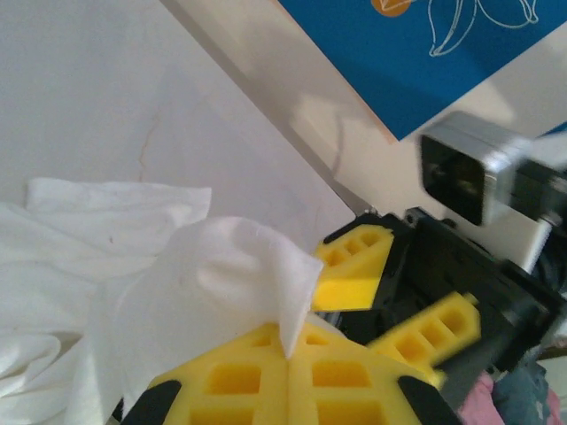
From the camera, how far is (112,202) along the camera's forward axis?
1.153 ft

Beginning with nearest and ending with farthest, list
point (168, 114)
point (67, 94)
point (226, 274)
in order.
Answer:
point (226, 274) < point (67, 94) < point (168, 114)

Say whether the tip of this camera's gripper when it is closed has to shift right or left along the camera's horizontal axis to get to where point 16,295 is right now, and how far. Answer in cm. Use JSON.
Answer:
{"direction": "left", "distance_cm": 20.7}

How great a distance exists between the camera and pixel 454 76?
530 millimetres

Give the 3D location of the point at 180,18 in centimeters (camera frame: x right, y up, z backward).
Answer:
(-17.8, 33.3, -59.2)

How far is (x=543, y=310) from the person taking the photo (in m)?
0.16

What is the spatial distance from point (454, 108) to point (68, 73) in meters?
0.54

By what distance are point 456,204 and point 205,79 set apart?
1.584 feet

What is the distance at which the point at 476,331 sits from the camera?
0.473 feet

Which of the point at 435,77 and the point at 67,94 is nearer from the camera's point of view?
the point at 67,94

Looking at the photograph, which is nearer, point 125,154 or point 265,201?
point 125,154

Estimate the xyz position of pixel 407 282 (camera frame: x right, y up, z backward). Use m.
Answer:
(0.076, -0.044, -0.214)

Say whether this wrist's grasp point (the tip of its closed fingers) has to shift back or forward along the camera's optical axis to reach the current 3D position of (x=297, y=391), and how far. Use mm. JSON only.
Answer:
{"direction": "back", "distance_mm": 34}

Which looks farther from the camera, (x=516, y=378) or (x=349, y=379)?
(x=516, y=378)

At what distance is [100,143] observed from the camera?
376 millimetres

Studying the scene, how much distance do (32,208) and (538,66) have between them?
0.64 meters

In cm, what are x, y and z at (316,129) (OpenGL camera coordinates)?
(6.2, 15.6, -66.1)

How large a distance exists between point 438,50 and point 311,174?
27.3 cm

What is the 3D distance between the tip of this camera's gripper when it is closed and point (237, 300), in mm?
21

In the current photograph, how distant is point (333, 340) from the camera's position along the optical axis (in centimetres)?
7.9

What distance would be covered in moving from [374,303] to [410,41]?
0.47 metres

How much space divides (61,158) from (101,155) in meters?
0.04

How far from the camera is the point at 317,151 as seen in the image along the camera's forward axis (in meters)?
0.69

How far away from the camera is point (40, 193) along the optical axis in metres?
0.31

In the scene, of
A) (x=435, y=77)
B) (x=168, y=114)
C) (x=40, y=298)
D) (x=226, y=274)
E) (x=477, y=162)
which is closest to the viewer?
(x=226, y=274)

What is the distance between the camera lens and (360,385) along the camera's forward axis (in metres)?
0.07

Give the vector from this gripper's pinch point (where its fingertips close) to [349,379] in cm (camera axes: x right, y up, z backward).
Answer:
(1.2, 0.0, 2.1)
